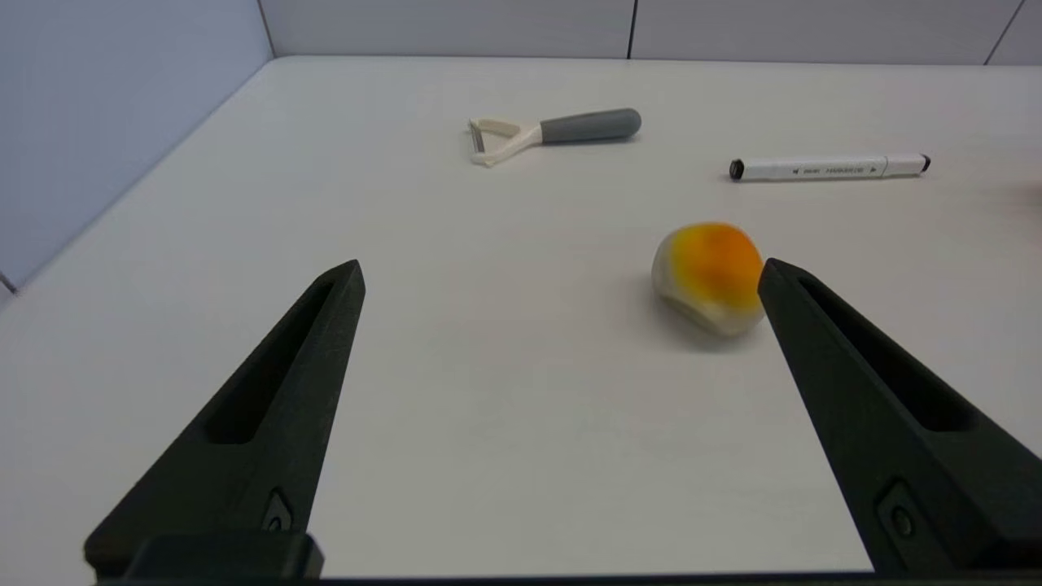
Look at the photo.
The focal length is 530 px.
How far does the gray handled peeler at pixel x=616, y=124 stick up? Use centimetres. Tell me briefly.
I'd say 2.3 centimeters.
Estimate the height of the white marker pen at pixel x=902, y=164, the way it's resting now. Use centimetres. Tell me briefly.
It's 1.6 centimeters tall.
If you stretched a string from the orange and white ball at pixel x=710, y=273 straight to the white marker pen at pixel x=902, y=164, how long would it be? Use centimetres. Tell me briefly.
It comes to 25.5 centimeters.
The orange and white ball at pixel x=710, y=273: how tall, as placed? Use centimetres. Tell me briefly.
It's 4.5 centimeters tall.
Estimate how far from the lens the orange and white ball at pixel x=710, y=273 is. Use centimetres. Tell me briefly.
Estimated at 25.5 centimeters.
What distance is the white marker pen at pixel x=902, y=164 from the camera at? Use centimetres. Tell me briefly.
Close to 39.3 centimeters.
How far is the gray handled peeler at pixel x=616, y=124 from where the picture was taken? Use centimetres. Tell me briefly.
Its depth is about 42.7 centimeters.
